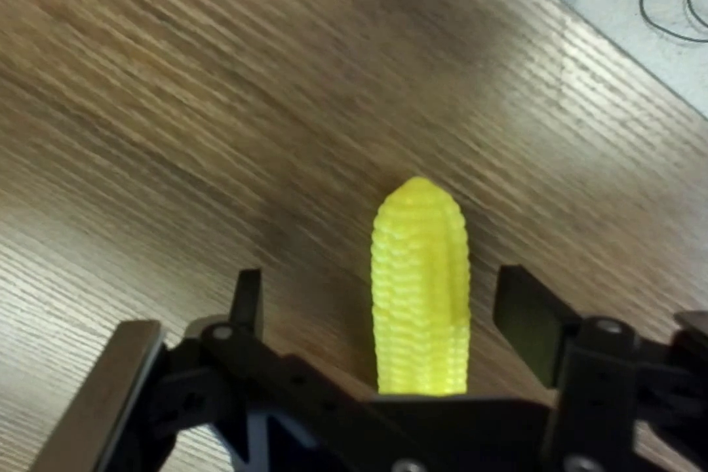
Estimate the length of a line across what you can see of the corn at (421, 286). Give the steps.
Real size ≈ 3.0 cm
Endpoints: (371, 286), (469, 286)
Size in pixels = 469 - 371 = 98 px
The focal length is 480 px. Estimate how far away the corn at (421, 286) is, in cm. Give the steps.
Depth = focal length · real size / size in pixels = 480 · 3.0 / 98 = 14.7 cm
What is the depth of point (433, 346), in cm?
14.7
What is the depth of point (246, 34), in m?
0.146
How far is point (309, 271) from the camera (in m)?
0.174
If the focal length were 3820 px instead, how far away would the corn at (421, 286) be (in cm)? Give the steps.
Depth = focal length · real size / size in pixels = 3820 · 3.0 / 98 = 116.9 cm
